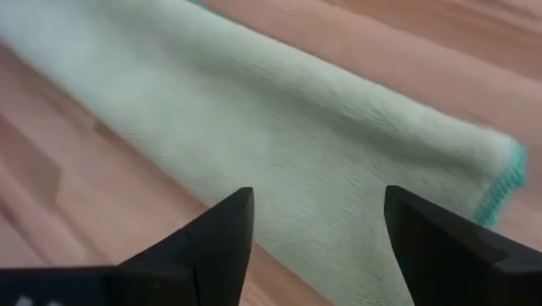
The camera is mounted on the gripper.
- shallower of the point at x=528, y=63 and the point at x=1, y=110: The point at x=528, y=63
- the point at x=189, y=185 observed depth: 189 mm
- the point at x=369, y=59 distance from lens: 143 mm
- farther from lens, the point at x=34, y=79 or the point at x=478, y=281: The point at x=34, y=79
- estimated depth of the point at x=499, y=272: 53 mm
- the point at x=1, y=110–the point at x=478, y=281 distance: 377 mm
